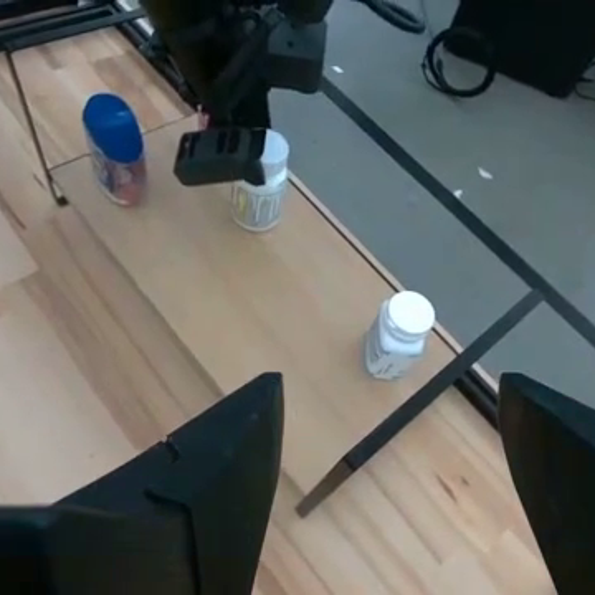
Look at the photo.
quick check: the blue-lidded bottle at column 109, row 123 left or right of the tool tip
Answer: Left.
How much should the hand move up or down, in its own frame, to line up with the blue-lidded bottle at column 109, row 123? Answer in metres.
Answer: 0.038 metres up.
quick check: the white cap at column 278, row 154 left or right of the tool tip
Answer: Left.
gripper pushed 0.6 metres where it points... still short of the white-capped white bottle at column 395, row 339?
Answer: No.
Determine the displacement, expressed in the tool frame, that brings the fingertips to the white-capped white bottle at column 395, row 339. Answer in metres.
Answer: 0.029 metres right, 0.125 metres down and 0.299 metres forward.
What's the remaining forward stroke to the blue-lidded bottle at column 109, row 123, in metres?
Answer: About 0.376 metres.
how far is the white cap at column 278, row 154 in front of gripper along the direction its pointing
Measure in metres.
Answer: About 0.390 metres.
